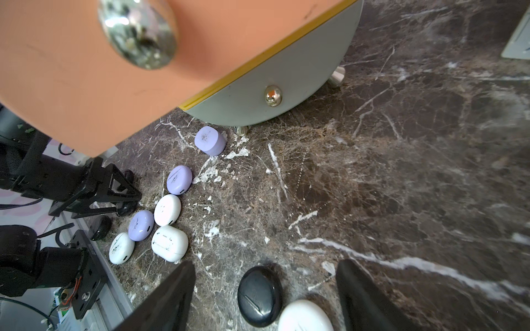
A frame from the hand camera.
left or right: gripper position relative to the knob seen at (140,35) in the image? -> right
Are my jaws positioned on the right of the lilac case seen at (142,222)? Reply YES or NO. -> YES
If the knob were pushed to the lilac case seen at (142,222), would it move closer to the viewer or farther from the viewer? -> farther
